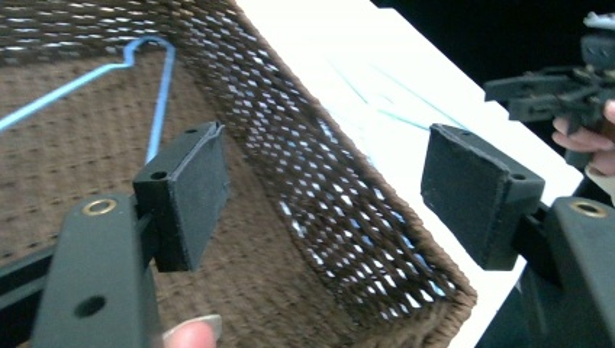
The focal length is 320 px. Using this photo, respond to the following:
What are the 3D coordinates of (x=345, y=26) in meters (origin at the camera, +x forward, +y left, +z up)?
(0.564, -0.069, 0.265)

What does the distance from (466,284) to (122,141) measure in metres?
0.280

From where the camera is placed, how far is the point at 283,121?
241 mm

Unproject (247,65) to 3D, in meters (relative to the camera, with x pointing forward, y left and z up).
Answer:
(0.256, 0.049, 0.088)

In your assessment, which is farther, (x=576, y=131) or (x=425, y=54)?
(x=425, y=54)

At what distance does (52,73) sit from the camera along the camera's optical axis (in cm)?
28.5

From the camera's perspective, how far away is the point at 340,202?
0.220 metres

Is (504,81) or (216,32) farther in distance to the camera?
(504,81)

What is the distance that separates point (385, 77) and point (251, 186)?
326mm

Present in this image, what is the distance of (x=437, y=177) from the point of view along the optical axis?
108mm

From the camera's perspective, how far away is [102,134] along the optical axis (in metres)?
0.268

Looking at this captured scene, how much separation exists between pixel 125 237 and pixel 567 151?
47.8cm

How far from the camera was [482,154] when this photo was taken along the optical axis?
0.287ft

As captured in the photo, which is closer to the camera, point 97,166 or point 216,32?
point 97,166

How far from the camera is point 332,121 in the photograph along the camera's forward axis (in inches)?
8.09

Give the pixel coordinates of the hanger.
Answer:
(160, 109)

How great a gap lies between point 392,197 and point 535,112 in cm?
24.9

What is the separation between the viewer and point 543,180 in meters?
0.076
